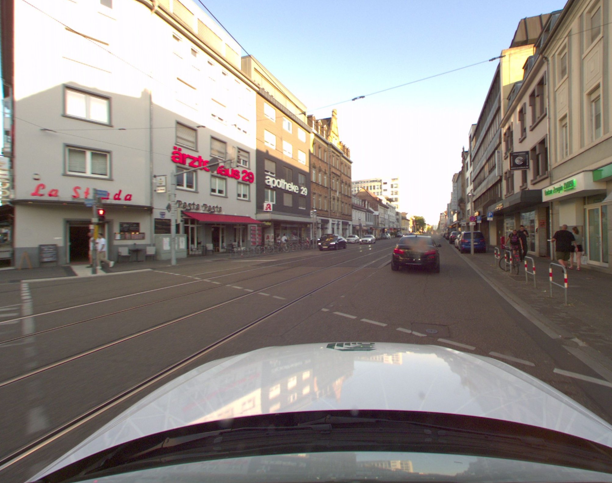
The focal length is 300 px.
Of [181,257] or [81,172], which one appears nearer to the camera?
[81,172]

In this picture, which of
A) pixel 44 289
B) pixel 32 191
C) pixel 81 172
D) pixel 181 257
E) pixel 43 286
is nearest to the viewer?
pixel 44 289

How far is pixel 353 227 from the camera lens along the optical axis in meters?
61.3

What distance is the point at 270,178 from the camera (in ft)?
106

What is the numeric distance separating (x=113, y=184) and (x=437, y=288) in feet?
61.5

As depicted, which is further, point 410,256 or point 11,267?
point 11,267

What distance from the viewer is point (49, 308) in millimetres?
7189

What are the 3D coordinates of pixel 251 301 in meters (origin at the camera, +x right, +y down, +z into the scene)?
(-1.16, 1.33, 6.91)

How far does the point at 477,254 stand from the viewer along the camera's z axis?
767 inches

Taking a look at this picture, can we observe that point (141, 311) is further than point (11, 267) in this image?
No

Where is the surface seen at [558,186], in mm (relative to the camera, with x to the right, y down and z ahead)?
(11161, -2374, 11549)

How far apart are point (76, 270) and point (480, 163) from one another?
44697 millimetres

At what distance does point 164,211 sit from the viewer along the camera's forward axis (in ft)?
69.0

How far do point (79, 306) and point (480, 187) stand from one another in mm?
44333

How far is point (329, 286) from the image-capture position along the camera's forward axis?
845 centimetres

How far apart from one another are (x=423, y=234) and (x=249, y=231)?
66.2ft

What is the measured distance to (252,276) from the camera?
1105 centimetres

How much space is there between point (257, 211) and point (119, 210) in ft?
42.6

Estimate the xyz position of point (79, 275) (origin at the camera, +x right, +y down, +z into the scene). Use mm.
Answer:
(-9454, 1388, 14117)

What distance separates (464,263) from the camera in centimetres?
1473

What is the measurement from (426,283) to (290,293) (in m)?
4.19

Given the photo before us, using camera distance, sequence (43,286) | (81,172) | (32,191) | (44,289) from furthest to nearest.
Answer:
(81,172) > (32,191) > (43,286) > (44,289)

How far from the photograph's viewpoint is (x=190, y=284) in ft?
32.2
